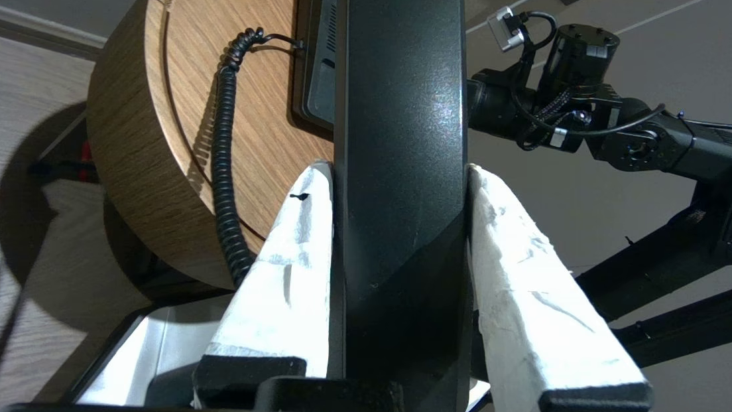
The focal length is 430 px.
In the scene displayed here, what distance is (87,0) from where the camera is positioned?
752 millimetres

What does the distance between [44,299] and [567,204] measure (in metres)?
1.086

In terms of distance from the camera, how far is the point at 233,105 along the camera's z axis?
0.388 meters

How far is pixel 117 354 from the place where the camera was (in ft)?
1.888

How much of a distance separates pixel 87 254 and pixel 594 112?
875 millimetres

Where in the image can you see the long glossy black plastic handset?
(400, 121)

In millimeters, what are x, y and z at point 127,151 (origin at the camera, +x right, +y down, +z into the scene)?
(-210, -48, 377)

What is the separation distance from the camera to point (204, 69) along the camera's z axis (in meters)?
0.383

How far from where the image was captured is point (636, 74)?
0.936 meters

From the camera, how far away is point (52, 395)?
0.736m

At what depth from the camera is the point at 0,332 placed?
2.311ft

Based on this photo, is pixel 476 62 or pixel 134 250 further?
pixel 476 62

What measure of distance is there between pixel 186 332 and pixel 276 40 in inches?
17.69

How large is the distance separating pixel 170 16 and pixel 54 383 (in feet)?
2.345

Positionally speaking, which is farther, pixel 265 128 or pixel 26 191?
pixel 26 191

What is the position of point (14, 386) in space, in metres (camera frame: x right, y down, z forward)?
(-0.578, 0.297, 0.703)

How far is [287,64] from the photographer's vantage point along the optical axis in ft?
1.507

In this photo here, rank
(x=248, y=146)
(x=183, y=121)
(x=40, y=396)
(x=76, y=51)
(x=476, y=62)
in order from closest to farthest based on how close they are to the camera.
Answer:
(x=183, y=121)
(x=248, y=146)
(x=40, y=396)
(x=76, y=51)
(x=476, y=62)
